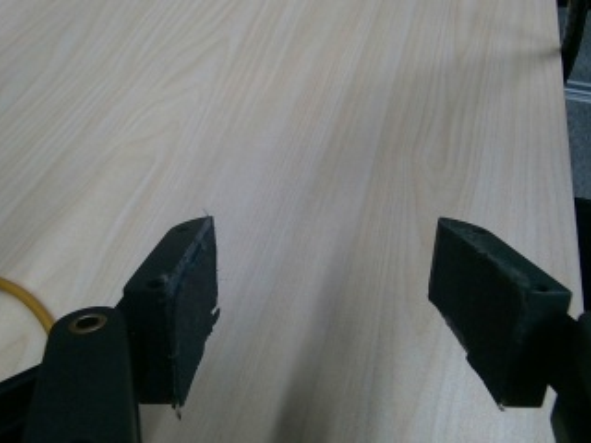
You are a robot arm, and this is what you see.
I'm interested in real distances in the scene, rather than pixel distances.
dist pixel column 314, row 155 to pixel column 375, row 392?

13.2 centimeters.

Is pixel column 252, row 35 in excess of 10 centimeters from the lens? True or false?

True.

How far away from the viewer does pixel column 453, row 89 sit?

26.5 centimeters.

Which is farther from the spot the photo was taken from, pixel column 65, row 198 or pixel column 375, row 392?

Pixel column 65, row 198.

